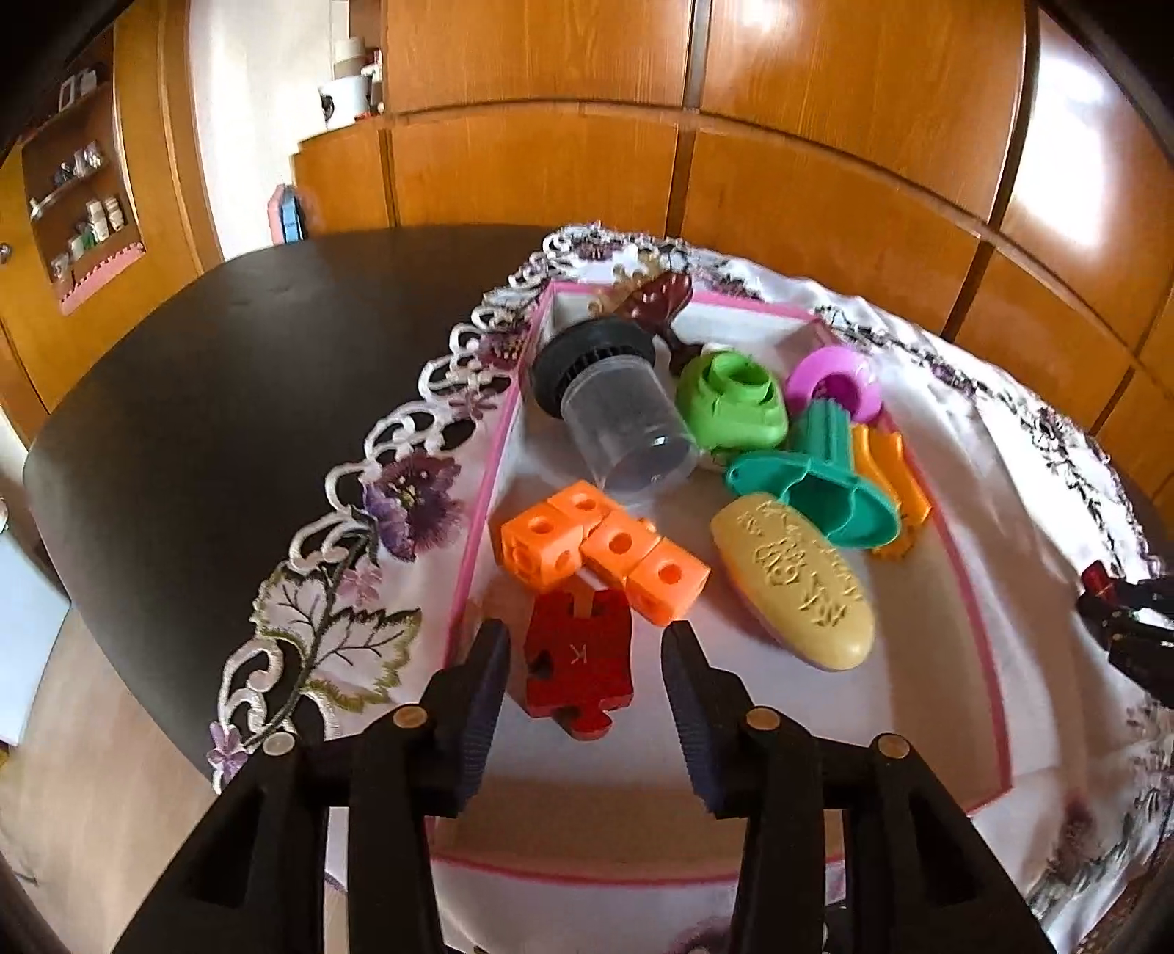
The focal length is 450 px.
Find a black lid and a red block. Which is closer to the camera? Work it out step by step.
Black lid: at (596, 339), depth ≈ 17.3 cm
Red block: at (577, 657), depth ≈ 12.9 cm
Compare the depths: 12.9 < 17.3
Closer to the camera: red block
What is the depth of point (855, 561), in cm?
17.2
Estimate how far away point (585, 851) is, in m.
0.105
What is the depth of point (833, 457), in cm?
15.9
